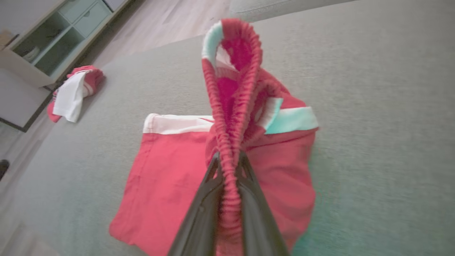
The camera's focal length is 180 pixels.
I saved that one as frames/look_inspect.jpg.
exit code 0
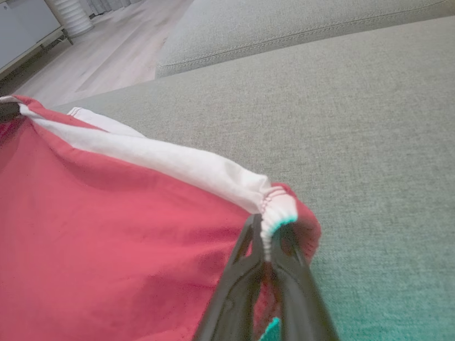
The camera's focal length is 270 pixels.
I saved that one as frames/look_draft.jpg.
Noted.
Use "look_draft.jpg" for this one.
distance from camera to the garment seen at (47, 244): 16.0 centimetres
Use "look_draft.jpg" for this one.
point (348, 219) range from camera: 12.3 centimetres
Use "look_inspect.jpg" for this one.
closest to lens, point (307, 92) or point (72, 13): point (307, 92)
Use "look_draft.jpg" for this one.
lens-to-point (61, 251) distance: 15.2 centimetres
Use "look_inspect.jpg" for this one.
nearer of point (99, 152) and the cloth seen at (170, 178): the cloth seen at (170, 178)
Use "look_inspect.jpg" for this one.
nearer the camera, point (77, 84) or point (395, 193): point (395, 193)
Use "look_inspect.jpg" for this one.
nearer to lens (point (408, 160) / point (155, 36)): point (408, 160)
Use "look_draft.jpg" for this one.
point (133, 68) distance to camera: 175.6 centimetres
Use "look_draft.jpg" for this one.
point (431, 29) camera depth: 24.7 centimetres
